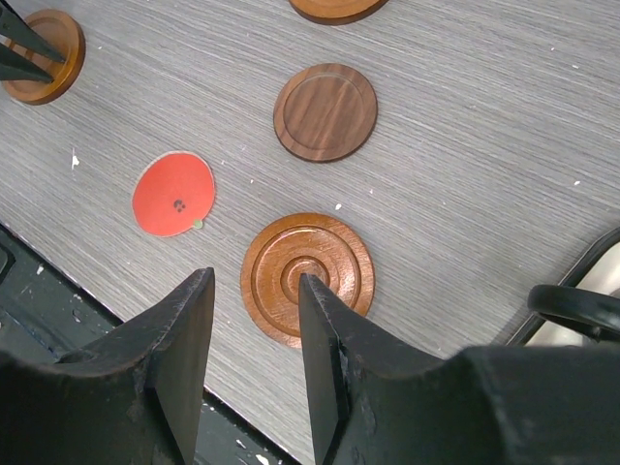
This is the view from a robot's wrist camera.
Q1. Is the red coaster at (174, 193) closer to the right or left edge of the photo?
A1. left

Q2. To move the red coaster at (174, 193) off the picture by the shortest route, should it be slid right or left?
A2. left

